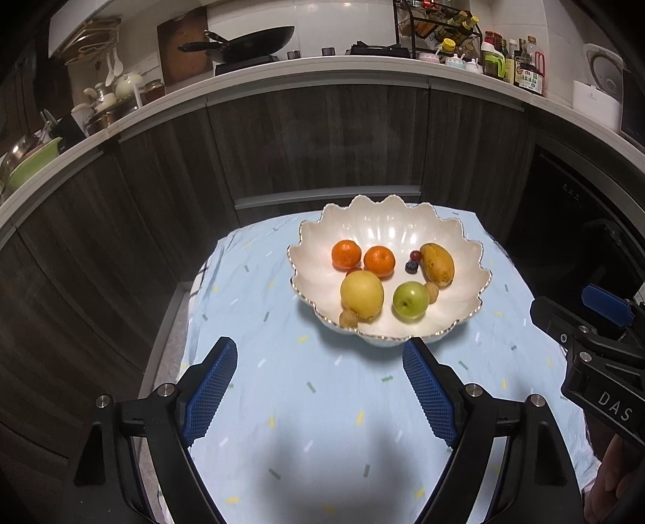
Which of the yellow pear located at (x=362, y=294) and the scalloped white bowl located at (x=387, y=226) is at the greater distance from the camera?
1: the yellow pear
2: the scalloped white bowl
2
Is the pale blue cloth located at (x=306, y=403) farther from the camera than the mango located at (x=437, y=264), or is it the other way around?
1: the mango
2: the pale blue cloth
1
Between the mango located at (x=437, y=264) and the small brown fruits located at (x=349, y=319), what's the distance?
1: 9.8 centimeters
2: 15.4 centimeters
2
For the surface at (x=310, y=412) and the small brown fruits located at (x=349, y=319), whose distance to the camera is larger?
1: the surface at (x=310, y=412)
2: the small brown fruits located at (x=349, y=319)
2
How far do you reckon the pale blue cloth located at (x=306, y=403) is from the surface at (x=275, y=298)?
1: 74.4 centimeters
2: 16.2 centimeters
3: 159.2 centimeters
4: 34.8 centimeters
2
